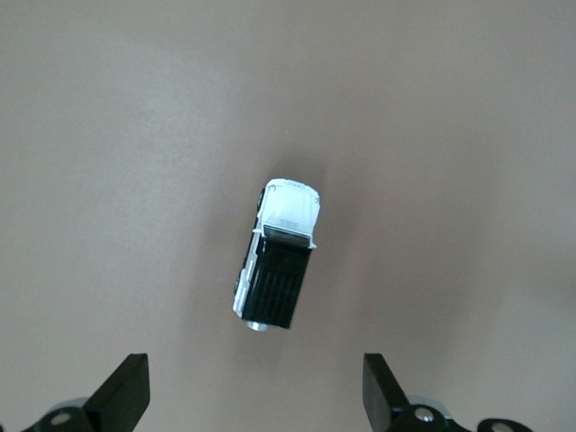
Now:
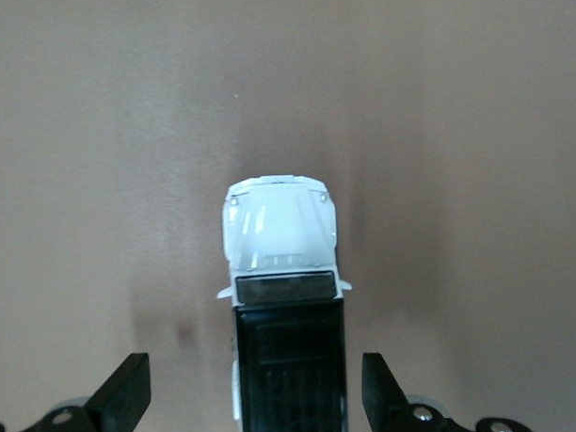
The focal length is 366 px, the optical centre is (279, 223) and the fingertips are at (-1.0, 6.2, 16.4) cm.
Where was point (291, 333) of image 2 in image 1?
[285, 255]
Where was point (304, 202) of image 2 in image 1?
[306, 200]
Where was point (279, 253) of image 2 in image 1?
[287, 220]
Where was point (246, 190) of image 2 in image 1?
[280, 184]
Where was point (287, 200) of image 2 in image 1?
[298, 196]
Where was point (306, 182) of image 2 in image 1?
[310, 190]
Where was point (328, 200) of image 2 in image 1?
[318, 202]
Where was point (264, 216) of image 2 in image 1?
[285, 200]
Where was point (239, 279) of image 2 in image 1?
[265, 226]
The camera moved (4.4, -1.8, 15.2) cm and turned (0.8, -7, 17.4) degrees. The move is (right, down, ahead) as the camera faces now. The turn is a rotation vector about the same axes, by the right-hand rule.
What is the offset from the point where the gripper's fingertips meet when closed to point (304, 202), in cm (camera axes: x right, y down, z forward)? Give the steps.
Same point in image 1: (306, 200)
Lens distortion: small
With the camera's turn undone = (306, 200) rotated by (-0.8, 7, -17.4) degrees = (343, 191)
Parallax in x = 343 - 304 = 39 px
Pixels from centre = 343 - 279 = 64 px
Depth = (focal length * move right - pixels from centre * move ahead) / parallax = (366 * 4.4 - 64 * 15.2) / 39 = (1610.4 - 972.8) / 39 = 637.6 / 39 = 16.3 cm
Right of the camera = (x - centre x) * depth / focal length = (304 - 279) * 16.3 / 366 = 1.1 cm
Down from the camera = (y - centre y) * depth / focal length = (202 - 223) * 16.3 / 366 = -0.9 cm
Offset = (right, down, depth) - fingertips = (1.1, -0.9, 16.3) - (-1.0, 6.2, 16.4) = (2.1, -7.1, -0.1) cm
Would the fingertips close on that exact spot? no
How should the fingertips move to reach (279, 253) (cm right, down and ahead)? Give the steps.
Same point in image 1: (287, 220)
Lens distortion: small
With the camera's turn undone = (287, 220) rotated by (-0.8, 7, -17.4) degrees = (331, 216)
Parallax in x = 331 - 279 = 52 px
Pixels from centre = 331 - 279 = 52 px
Depth = (focal length * move right - pixels from centre * move ahead) / parallax = (366 * 4.4 - 52 * 15.2) / 52 = (1610.4 - 790.4) / 52 = 820 / 52 = 15.8 cm
Right of the camera = (x - centre x) * depth / focal length = (279 - 279) * 15.8 / 366 = 0.0 cm
Down from the camera = (y - centre y) * depth / focal length = (253 - 223) * 15.8 / 366 = 1.3 cm
Offset = (right, down, depth) - fingertips = (0.0, 1.3, 15.8) - (-1.0, 6.2, 16.4) = (1.0, -4.9, -0.6) cm
Would the fingertips close on that exact spot? no
